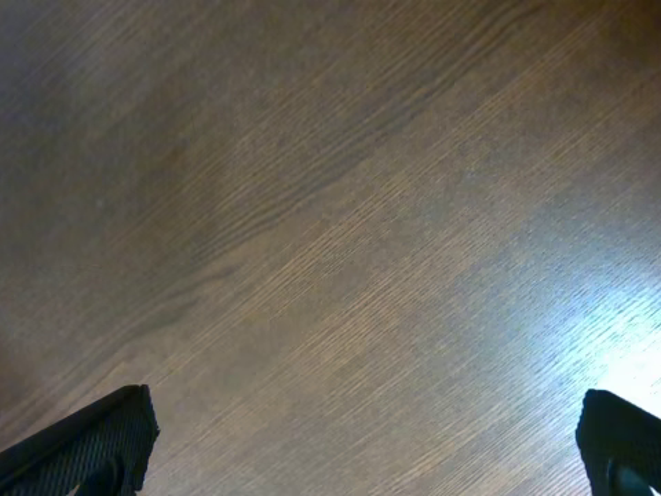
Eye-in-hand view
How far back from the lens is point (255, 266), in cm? Looks like 31.2 centimeters.
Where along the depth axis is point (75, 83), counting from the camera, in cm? About 32.6 centimeters.
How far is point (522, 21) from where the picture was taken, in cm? Somewhere near 28.4 centimeters.
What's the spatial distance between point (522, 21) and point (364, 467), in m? 0.319 meters or so.
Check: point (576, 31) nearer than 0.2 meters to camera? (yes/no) no
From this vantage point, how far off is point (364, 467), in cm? 30.6 centimeters or so.
